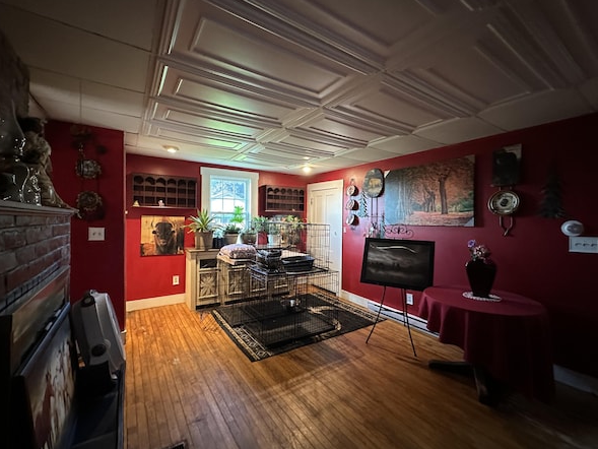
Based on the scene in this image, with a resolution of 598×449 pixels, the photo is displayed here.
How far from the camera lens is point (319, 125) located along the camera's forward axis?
243 centimetres

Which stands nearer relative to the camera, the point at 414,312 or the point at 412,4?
the point at 412,4

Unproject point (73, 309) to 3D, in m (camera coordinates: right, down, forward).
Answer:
(-1.38, 0.52, 1.58)

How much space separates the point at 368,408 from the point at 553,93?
2.55 meters

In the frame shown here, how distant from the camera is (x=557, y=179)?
226cm

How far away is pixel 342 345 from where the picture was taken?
9.15ft

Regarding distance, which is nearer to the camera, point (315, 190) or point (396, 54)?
point (396, 54)

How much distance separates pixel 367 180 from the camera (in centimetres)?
397

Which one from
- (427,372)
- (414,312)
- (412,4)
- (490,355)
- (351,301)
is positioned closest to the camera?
(412,4)

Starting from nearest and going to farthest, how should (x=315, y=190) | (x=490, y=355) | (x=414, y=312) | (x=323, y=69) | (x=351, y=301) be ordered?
(x=323, y=69), (x=490, y=355), (x=414, y=312), (x=351, y=301), (x=315, y=190)

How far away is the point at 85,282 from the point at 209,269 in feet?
4.85

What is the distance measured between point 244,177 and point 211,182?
0.57 meters

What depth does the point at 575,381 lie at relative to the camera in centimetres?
219

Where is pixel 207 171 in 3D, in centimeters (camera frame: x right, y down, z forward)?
(-148, -86, 418)

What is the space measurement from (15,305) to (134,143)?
9.05ft

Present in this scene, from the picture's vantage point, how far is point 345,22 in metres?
1.17

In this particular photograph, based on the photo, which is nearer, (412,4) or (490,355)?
(412,4)

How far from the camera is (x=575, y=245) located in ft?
7.16

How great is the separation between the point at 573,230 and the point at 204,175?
14.3ft

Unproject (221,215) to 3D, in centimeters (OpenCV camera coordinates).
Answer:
(-130, -15, 438)

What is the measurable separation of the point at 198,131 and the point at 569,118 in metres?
3.32

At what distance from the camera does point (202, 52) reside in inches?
54.4

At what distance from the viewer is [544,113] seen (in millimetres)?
2106
